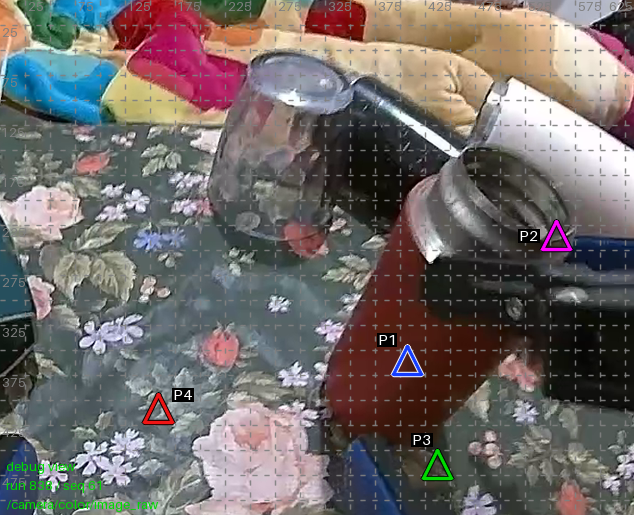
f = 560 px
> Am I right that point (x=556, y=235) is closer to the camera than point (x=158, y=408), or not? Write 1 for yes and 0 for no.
1
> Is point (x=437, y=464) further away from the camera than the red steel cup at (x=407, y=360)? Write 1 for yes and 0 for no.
1
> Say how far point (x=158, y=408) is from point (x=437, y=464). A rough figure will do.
13 cm.
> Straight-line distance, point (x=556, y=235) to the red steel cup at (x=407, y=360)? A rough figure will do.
7 cm.
